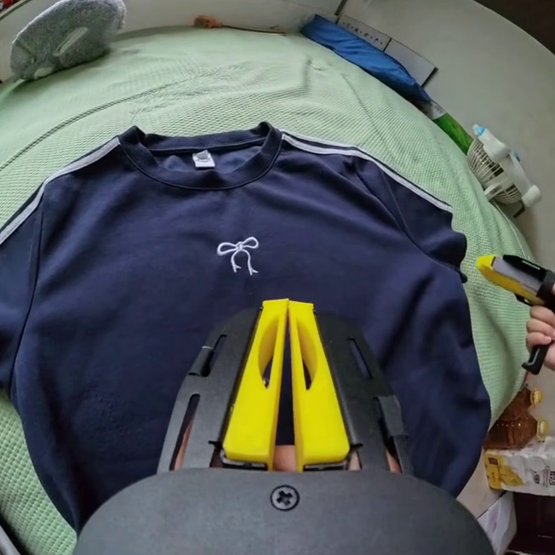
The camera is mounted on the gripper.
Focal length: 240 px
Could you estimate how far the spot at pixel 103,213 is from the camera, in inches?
Roughly 7.6 in

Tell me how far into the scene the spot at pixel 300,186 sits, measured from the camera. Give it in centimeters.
Roughly 25.9 cm

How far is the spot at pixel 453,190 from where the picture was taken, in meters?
Roughly 0.411 m

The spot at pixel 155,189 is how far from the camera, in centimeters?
Roughly 21.7 cm

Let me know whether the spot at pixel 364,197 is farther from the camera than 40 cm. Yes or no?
No

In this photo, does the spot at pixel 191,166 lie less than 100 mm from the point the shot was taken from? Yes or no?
No

